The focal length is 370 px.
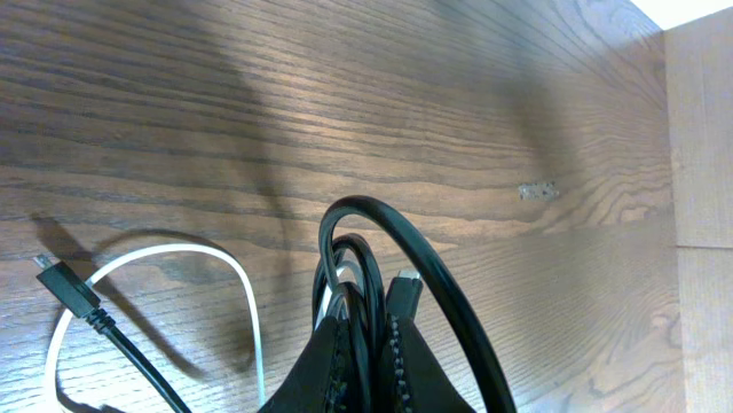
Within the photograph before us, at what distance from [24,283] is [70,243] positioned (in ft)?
0.065

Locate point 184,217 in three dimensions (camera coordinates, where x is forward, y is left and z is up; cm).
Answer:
(17.7, 8.8, -0.5)

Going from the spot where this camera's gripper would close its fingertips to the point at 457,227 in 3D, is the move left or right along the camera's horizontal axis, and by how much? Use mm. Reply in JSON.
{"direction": "right", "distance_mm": 73}

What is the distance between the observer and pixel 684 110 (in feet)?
2.232

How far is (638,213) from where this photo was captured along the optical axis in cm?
57.3

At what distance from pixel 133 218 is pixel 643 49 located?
0.778 metres

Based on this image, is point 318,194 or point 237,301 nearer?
point 237,301

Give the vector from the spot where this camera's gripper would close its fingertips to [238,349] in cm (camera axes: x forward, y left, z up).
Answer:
(9.6, 6.6, -4.0)

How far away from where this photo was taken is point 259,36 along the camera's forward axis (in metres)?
0.204

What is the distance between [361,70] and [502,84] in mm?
169

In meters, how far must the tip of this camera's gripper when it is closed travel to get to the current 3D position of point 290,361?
0.132

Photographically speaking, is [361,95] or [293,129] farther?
[361,95]

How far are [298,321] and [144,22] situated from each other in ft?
0.553

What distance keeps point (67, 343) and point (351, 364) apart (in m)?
0.138

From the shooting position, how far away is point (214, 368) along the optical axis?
183mm

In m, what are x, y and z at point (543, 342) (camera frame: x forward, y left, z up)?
(0.381, -0.179, -0.139)

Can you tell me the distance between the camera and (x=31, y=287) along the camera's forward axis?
14.3 cm

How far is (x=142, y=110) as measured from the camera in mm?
168

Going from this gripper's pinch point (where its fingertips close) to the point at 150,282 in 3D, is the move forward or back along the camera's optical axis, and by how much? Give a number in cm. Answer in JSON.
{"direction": "forward", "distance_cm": 7.2}

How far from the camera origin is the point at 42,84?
0.482 ft

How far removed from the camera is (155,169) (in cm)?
17.0

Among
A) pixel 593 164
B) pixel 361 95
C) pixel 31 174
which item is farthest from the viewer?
pixel 593 164

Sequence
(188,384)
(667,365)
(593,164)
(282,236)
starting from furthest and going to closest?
1. (667,365)
2. (593,164)
3. (282,236)
4. (188,384)

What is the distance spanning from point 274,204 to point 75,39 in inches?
4.38

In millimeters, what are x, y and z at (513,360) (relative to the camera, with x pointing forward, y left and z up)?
(345, -135, -143)

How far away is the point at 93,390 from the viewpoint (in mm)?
153

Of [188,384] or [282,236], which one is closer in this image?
[188,384]
